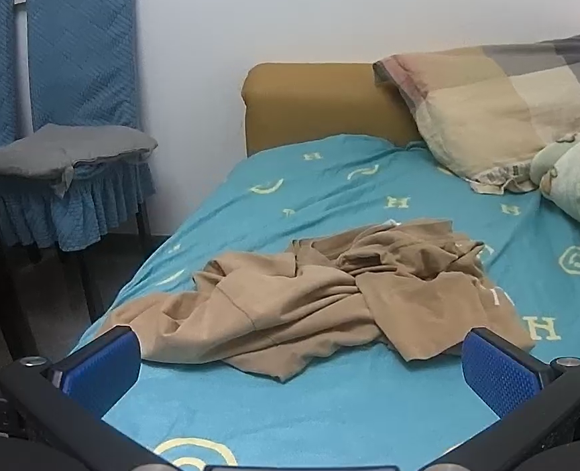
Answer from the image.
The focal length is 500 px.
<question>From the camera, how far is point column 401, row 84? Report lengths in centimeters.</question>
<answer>The depth is 104.2 cm.</answer>
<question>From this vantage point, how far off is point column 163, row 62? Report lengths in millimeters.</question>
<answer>Point column 163, row 62 sits about 1317 mm away.</answer>
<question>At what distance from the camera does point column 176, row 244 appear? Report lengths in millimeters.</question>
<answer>Approximately 716 mm.</answer>
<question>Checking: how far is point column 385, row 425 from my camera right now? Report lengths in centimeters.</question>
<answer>About 37.5 cm from the camera.</answer>
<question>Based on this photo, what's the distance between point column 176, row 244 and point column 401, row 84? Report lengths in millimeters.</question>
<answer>Around 624 mm, point to point.</answer>
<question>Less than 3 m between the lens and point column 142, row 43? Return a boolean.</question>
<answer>true</answer>
